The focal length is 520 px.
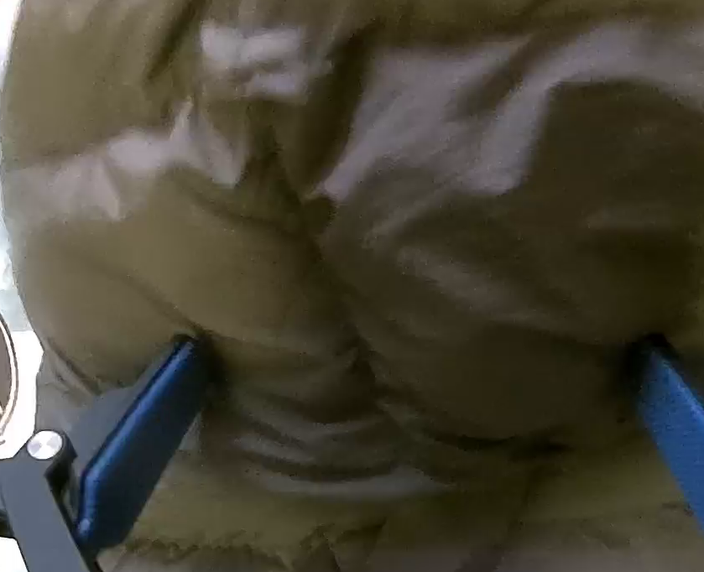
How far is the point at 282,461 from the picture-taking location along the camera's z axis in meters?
0.13

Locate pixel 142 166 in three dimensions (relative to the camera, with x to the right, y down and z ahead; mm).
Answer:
(-47, -25, 106)

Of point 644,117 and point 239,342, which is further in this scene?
point 239,342

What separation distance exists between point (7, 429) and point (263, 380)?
0.616 ft

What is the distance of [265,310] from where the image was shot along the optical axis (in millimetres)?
109

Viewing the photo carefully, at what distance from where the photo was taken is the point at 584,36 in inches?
3.01

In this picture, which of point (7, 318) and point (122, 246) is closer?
point (122, 246)

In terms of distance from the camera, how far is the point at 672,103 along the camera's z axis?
0.07 m

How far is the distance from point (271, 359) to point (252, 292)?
1.6cm

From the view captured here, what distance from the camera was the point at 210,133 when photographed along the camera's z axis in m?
0.10

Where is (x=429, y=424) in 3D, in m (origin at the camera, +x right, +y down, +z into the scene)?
(0.017, 0.033, 0.118)

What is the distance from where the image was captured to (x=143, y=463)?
3.53 inches

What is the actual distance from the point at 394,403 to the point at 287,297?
0.116ft

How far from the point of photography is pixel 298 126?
9.3 centimetres

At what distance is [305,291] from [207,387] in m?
0.04

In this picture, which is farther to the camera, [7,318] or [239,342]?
[7,318]

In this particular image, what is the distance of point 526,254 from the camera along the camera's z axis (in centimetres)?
9.0

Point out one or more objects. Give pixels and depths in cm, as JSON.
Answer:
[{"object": "large olive-brown puffer jacket", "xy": [499, 60], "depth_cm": 8.2}]
